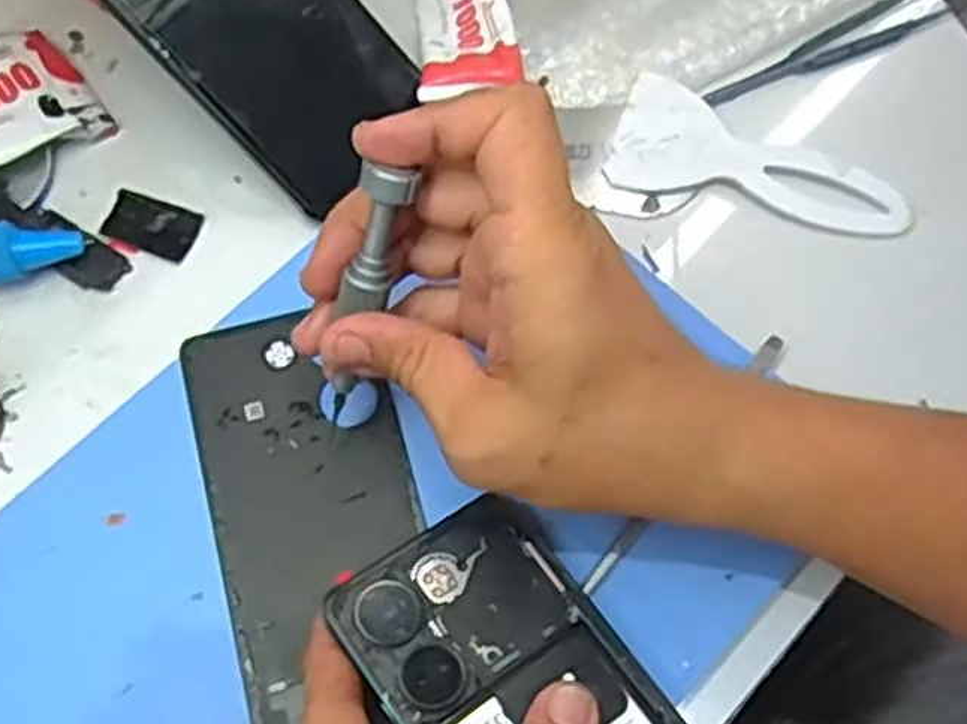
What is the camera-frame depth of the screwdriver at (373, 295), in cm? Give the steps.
Edges: (392, 167), (339, 428)
Physical span across the line of sight: about 8.8 cm
Span in the image = sqrt((392 - 339)^2 + (428 - 167)^2) = 266 px
Focal length: about 1000 px
Depth = focal length * physical span / span in the image = 1000 * 8.8 / 266 = 33.1 cm
